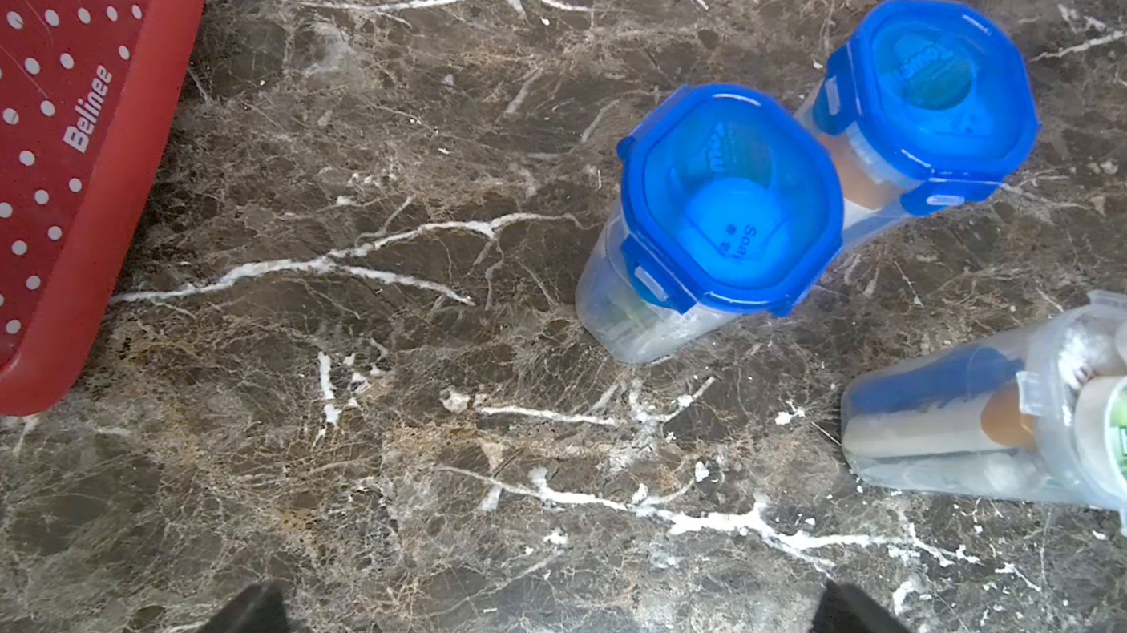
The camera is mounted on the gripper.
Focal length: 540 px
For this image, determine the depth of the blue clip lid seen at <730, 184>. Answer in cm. 19.8 centimetres.
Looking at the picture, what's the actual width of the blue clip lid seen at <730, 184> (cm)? 8.6 centimetres.
